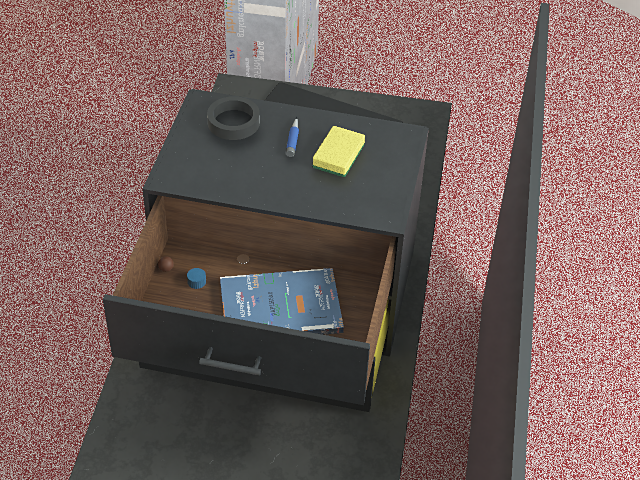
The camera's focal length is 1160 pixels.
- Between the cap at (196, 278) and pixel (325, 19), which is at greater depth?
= pixel (325, 19)
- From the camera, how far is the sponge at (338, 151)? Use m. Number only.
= 2.15
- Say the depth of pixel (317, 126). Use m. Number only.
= 2.24
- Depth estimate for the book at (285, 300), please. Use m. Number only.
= 2.13
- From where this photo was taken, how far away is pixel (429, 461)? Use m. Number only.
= 2.98
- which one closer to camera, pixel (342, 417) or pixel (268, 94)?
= pixel (342, 417)
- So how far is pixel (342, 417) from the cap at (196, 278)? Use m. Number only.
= 0.38
